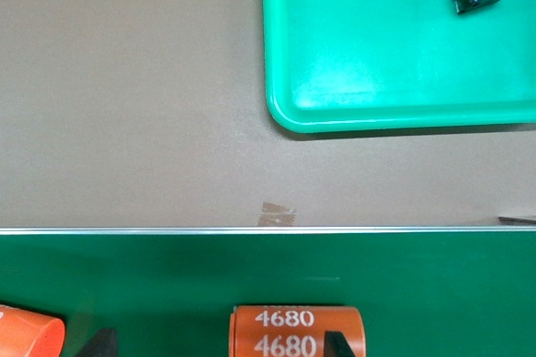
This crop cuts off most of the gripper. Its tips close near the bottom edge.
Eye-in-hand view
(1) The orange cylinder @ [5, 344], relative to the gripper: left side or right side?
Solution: Left
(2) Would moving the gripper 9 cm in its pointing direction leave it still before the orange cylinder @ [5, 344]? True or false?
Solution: False
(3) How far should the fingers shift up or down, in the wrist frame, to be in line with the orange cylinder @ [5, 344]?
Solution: 2.6 cm down
